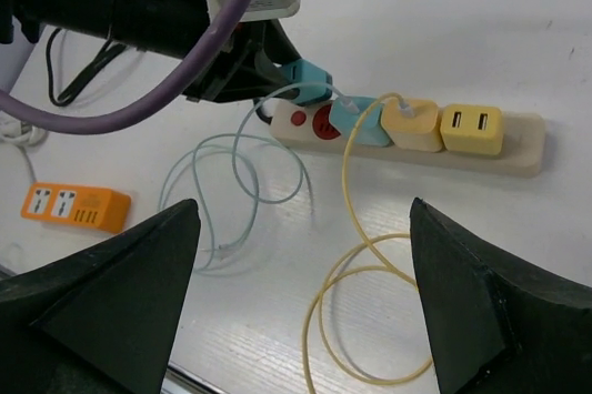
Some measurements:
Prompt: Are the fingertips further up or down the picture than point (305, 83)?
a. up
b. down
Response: b. down

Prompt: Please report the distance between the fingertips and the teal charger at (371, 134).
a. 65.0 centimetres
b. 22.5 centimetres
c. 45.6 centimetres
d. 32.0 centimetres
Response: b. 22.5 centimetres

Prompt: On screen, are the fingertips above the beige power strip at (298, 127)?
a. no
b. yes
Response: a. no

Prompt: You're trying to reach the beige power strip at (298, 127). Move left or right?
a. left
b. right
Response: a. left

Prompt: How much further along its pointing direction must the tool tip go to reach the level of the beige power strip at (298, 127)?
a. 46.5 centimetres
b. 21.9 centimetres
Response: b. 21.9 centimetres

